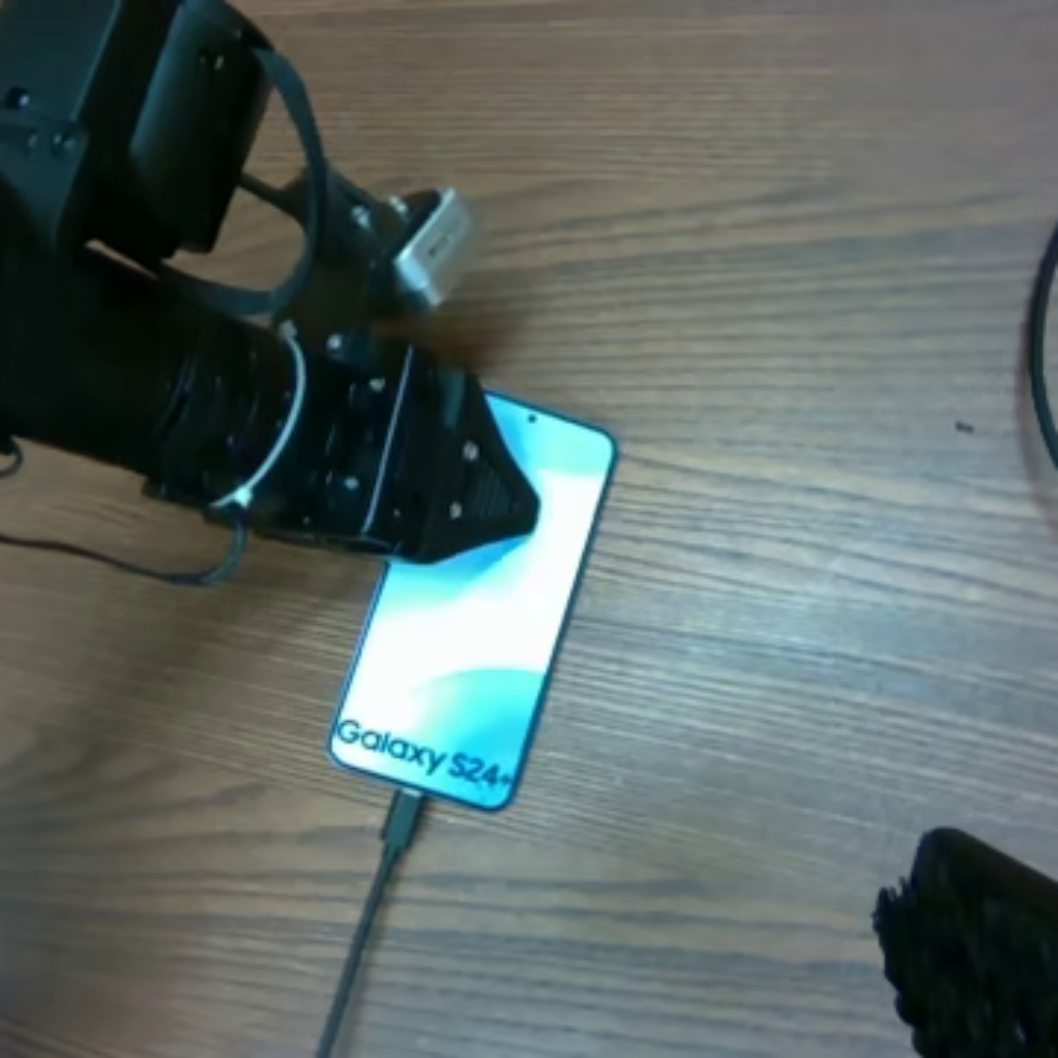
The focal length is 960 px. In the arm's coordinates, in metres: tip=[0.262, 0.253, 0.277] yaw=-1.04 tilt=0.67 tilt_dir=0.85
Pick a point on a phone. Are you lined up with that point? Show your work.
Phone: pixel (451, 665)
Where the gripper would land if lowered vertically: (632, 765)
Offset right in the picture ~ -0.071 m
Offset up in the picture ~ 0.038 m
Picture right, in the arm's axes = (cos(yaw), sin(yaw)) = (cos(-1.04), sin(-1.04)) = (0.506, -0.862)
Picture up, in the arm's axes = (-sin(yaw), cos(yaw)) = (0.862, 0.506)
Move = offset right * picture right + offset up * picture up = -0.071 * (0.506, -0.862) + 0.038 * (0.862, 0.506) = (-0.003, 0.080) m
New position = tip + move = (0.262, 0.253) + (-0.003, 0.080) = (0.259, 0.333) m
Length of the move = sqrt((-0.003)**2 + 0.080**2) = 0.080 m
Lined up (within 0.02 m)? 0.080 >= 0.02, so no
